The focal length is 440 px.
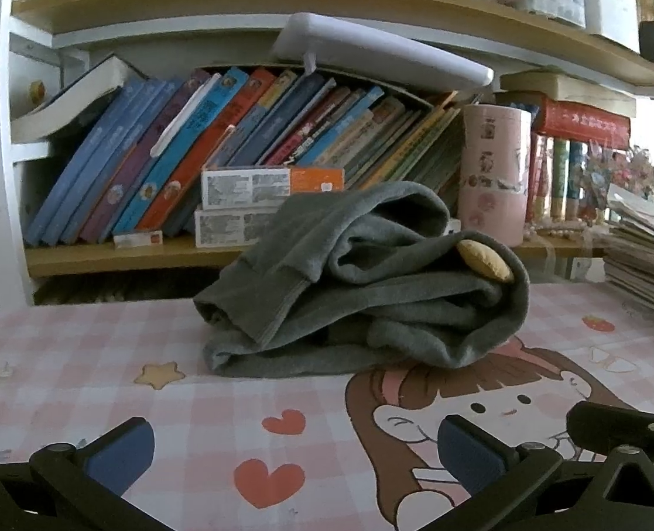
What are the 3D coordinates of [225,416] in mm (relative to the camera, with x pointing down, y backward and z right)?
(86, -236, -58)

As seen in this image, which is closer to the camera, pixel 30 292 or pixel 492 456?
pixel 492 456

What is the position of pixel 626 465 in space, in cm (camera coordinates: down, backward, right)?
(3.9, -6.8, 6.3)

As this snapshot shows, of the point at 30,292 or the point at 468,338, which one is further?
the point at 30,292

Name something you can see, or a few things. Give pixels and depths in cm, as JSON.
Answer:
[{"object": "table mat", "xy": [61, 378], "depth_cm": 26.0}, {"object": "wooden shelf", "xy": [178, 256], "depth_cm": 42.6}, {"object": "grey garment", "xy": [355, 285], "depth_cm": 28.5}]

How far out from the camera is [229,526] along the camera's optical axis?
0.159 m

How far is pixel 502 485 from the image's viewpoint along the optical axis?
7.2 centimetres

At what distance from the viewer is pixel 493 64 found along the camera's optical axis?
600 millimetres

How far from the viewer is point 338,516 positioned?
16.8 centimetres

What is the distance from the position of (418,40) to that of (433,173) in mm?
191

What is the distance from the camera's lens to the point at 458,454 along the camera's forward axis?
4.58 inches

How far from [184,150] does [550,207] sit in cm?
54.9

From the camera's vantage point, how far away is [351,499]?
17.9 cm

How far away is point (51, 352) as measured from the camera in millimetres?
293

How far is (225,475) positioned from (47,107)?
0.406 meters

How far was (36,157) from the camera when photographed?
15.97 inches

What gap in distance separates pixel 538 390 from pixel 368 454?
0.138 meters
